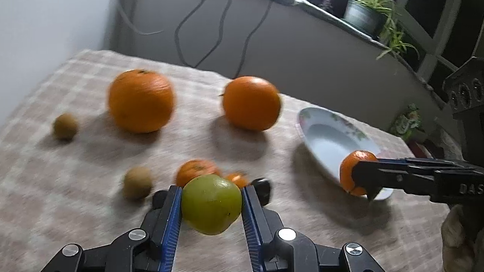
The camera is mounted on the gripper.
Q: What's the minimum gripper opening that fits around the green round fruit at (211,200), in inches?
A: 1.2
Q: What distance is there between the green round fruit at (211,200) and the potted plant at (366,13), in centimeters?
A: 85.4
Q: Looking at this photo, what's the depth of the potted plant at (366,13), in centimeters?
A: 57.6
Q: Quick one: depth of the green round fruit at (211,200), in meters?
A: 0.106
